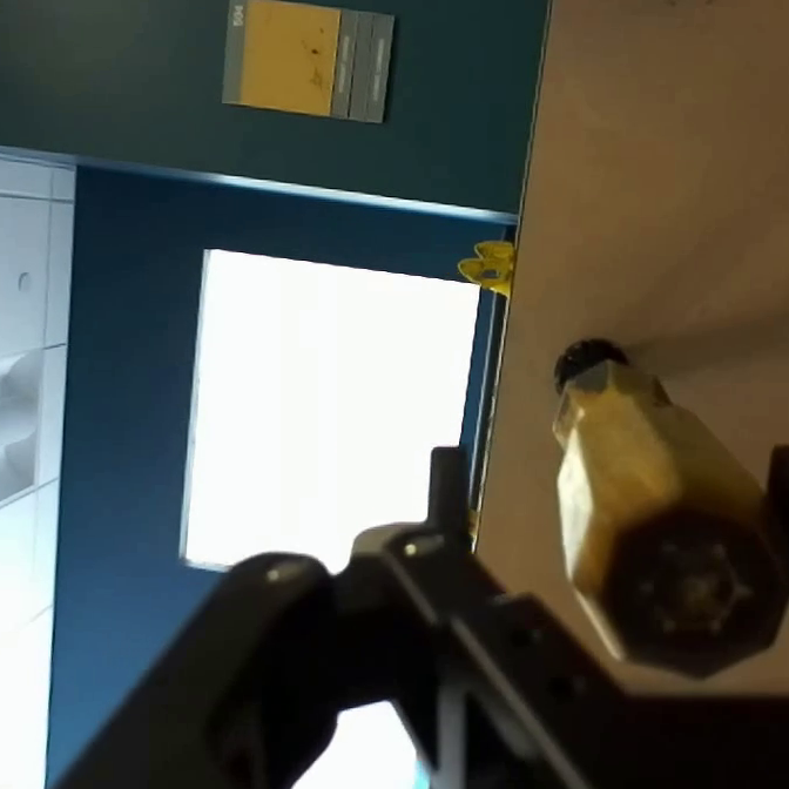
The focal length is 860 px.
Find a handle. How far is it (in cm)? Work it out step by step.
Location: (627, 452)
Edges: (560, 533), (753, 478)
Apparent span = sqrt((753 - 560)^2 + (533 - 478)^2) = 201 px
Physical span: about 3.4 cm
Distance = focal length * physical span / apparent span = 860 * 3.4 / 201 = 14.5 cm
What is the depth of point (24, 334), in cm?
265.7
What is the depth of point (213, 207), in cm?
280.2
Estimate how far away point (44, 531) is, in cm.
298.4
